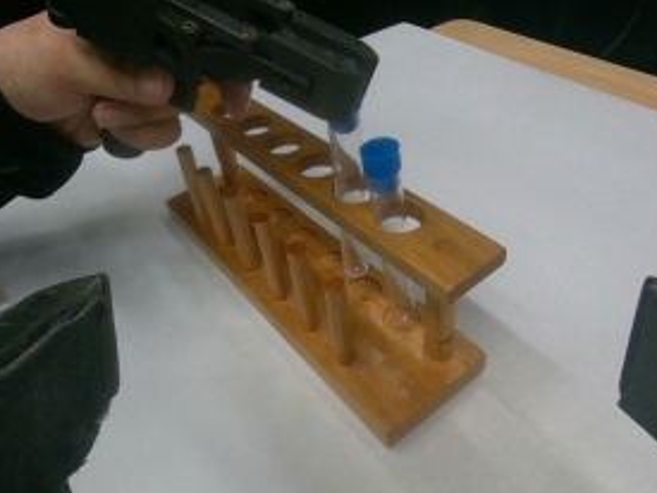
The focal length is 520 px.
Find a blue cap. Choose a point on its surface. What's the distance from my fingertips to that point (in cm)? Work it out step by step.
Where the fingertips would meet: pixel (355, 295), depth ≈ 11.2 cm
Blue cap: pixel (381, 151), depth ≈ 20.7 cm
Forward = object depth − fingertip depth = 20.7 − 11.2 = 9.5 cm
Right of the fingertips ≈ 1.8 cm
Down from the fingertips ≈ -5.1 cm
Straight-line distance = √(forward² + right² + down²) = √(9.5² + 1.8² + (-5.1)²) = 10.9 cm
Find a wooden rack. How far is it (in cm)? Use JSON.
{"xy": [395, 367], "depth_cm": 25.9}
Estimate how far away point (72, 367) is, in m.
0.072
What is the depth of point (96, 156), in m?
0.472
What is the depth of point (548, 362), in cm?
26.9
